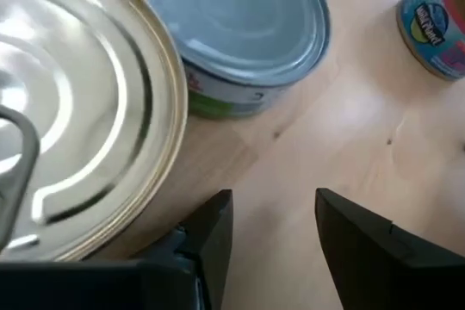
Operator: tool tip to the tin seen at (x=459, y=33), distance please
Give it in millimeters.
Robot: approx. 170mm
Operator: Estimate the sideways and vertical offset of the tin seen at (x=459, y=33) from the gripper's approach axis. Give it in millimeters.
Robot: right 125mm; up 66mm
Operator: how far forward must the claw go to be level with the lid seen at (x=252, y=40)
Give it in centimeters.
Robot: approx. 1.0cm
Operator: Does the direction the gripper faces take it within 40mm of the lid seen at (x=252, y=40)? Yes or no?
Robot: no
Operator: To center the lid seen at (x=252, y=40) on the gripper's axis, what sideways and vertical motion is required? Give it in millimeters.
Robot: left 7mm; up 59mm
